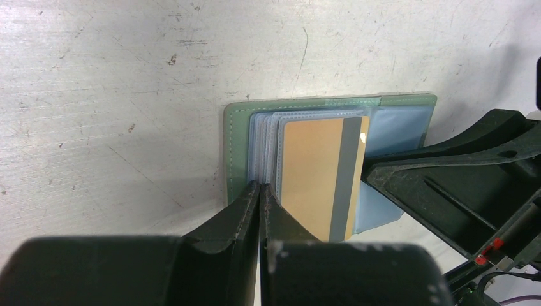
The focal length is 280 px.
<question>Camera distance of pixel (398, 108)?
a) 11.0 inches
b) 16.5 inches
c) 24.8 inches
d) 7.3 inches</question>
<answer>d</answer>
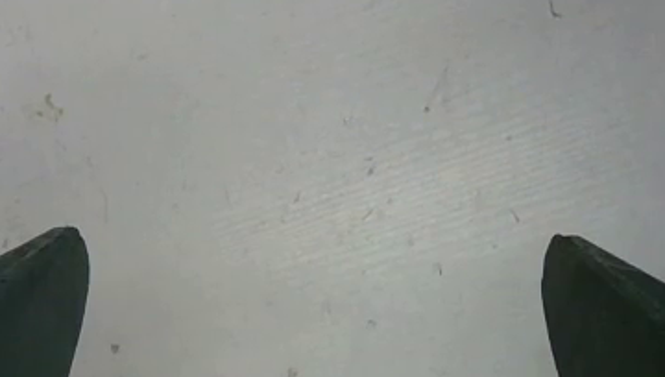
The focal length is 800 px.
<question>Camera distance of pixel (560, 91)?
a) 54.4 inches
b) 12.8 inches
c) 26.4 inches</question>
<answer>b</answer>
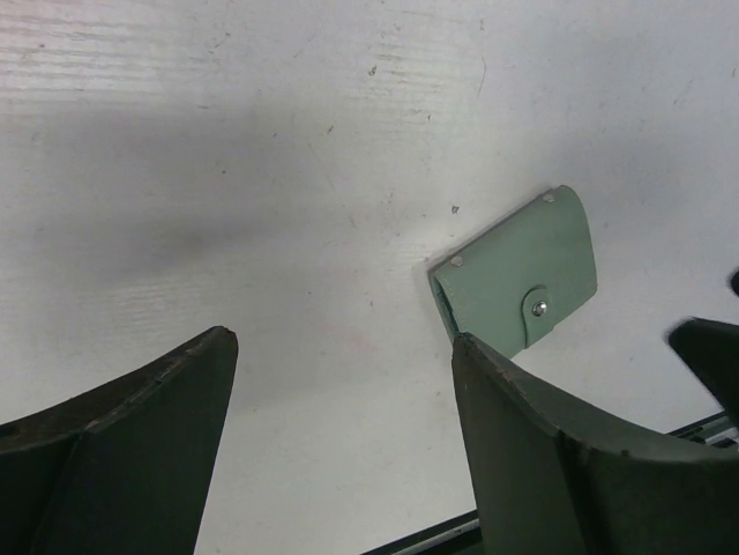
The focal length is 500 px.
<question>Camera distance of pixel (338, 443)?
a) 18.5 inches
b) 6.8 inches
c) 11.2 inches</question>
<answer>c</answer>
